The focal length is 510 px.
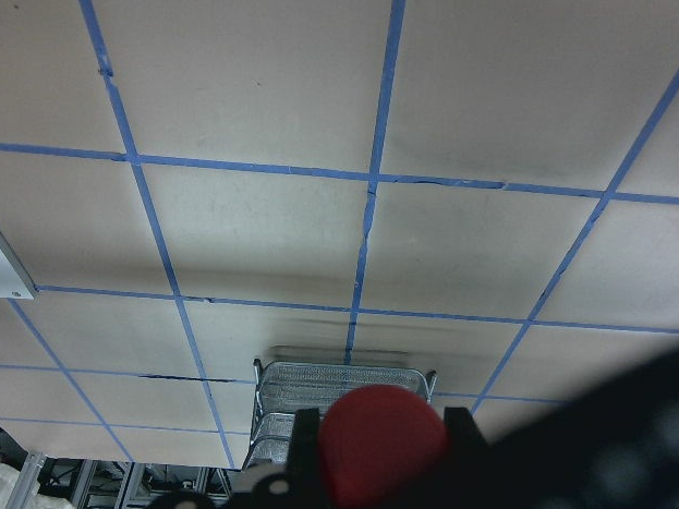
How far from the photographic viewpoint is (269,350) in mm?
783

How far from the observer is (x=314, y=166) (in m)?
0.501

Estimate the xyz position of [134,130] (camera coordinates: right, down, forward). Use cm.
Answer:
(-19.3, -11.7, 47.7)

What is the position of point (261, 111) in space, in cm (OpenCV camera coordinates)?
(-7.1, -12.9, 45.6)

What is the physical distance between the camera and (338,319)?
0.707 metres

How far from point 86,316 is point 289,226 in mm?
369

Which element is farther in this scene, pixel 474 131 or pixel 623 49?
pixel 474 131

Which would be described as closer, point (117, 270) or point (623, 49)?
point (623, 49)

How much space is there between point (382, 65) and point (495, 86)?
0.322 feet

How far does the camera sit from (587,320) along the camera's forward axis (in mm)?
684

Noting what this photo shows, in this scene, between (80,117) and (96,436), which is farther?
(96,436)

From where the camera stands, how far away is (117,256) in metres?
0.622

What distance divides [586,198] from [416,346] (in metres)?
0.334

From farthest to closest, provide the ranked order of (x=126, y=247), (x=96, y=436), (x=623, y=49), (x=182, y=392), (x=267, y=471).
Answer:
(x=96, y=436), (x=182, y=392), (x=126, y=247), (x=623, y=49), (x=267, y=471)

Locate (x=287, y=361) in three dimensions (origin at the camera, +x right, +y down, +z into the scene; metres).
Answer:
(-0.083, 0.170, 0.802)

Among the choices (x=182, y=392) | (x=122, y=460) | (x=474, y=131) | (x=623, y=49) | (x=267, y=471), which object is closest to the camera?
(x=267, y=471)

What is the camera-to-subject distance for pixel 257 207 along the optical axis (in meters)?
0.548

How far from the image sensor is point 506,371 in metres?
0.798

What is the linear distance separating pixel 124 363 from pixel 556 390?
0.718 m

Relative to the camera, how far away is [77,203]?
555 mm

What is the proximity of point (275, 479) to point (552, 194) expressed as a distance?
0.479 m

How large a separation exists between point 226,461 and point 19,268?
2.409ft

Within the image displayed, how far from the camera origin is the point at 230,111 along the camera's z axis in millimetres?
458
